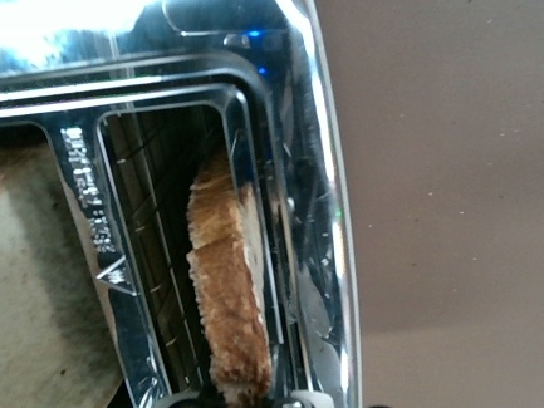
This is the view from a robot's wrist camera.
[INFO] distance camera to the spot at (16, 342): 15cm.
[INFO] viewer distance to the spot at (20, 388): 15cm.
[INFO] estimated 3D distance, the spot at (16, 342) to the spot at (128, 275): 4cm.
